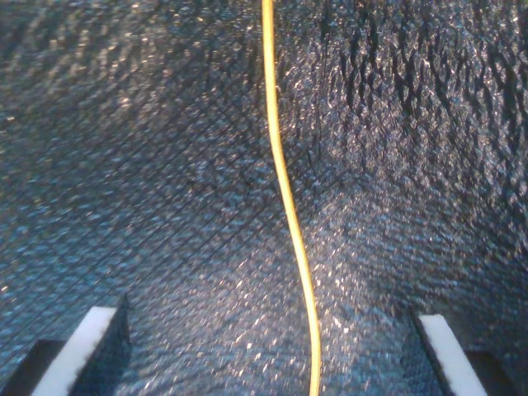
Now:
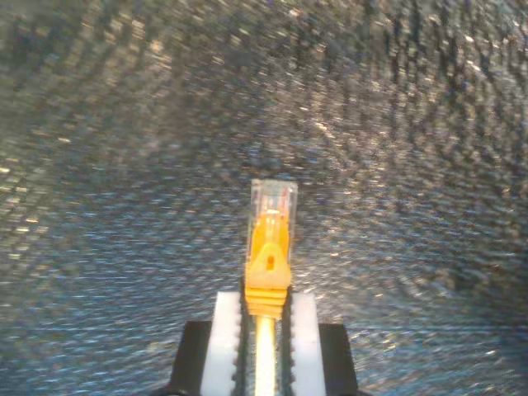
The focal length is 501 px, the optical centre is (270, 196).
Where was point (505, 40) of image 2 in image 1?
[463, 66]
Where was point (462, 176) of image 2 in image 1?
[412, 201]
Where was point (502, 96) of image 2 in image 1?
[457, 122]
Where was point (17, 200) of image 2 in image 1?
out of view
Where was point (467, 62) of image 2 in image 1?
[423, 86]
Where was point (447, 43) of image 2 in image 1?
[404, 66]
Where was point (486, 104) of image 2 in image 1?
[439, 130]
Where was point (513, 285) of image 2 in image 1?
[457, 311]
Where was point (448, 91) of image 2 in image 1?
[401, 115]
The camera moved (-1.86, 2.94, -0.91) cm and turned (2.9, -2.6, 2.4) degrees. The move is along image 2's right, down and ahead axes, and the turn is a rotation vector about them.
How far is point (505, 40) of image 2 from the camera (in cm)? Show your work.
Same point in image 1: (463, 66)
Lens distortion: small
Corrected for the turn = (463, 66) rotated by (-2.9, 2.6, -2.4) degrees = (482, 82)
Disparity in y = 82 - 40 = 42 px
Pixels from centre = 82 - 196 = -114 px
Depth = (focal length * move down - pixels from centre * move ahead) / disparity = (501 * 2.94 - (-114) * (-0.91)) / 42 = (1472.94 - 103.74) / 42 = 1369.2 / 42 = 32.6 cm
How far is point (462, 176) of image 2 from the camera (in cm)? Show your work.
Same point in image 1: (412, 201)
Lens distortion: small
Corrected for the turn = (412, 201) rotated by (-2.9, 2.6, -2.4) degrees = (438, 220)
Disparity in y = 220 - 176 = 44 px
Pixels from centre = 220 - 196 = 24 px
Depth = (focal length * move down - pixels from centre * move ahead) / disparity = (501 * 2.94 - 24 * (-0.91)) / 44 = (1472.94 - (-21.84)) / 44 = 1494.78 / 44 = 34.0 cm
